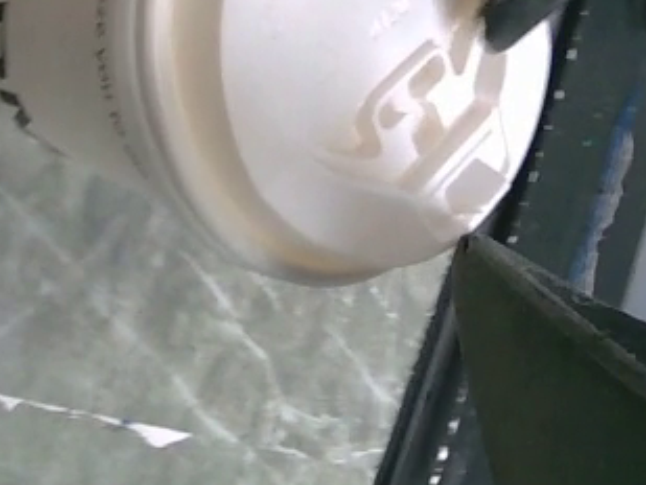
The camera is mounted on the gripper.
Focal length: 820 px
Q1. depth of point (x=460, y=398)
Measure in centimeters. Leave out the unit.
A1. 38.2

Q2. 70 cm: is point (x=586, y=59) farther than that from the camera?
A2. no

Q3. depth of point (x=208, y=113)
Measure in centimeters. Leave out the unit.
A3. 11.6

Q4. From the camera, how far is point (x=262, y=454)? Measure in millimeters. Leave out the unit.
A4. 303

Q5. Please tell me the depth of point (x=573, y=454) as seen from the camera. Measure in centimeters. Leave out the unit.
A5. 10.0

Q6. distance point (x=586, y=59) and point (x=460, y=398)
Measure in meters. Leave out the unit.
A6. 0.171

